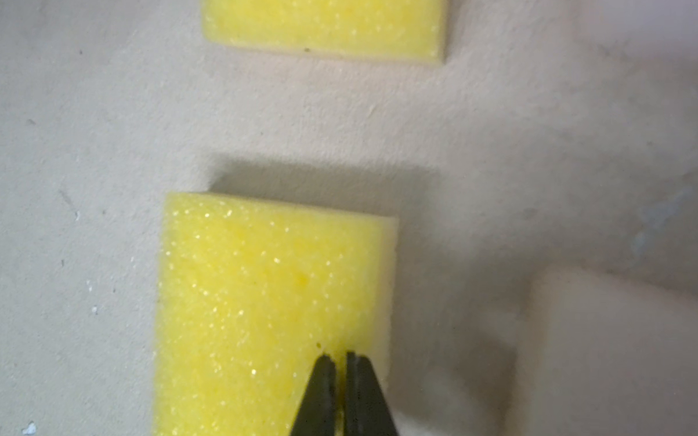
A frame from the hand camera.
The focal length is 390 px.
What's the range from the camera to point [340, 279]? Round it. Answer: 0.10 meters
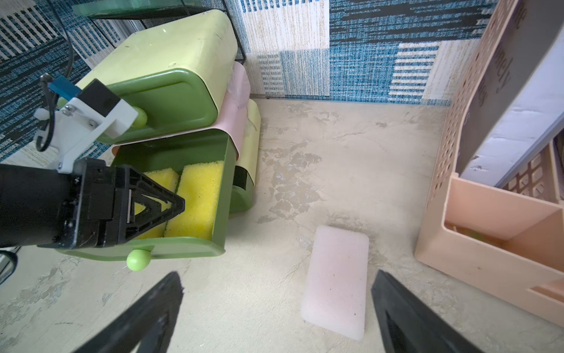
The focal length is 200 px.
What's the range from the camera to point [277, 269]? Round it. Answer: 0.29 meters
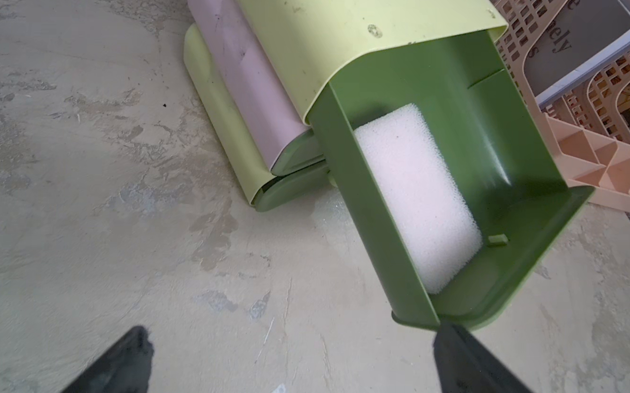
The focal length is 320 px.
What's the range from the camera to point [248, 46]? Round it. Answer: 0.24 meters
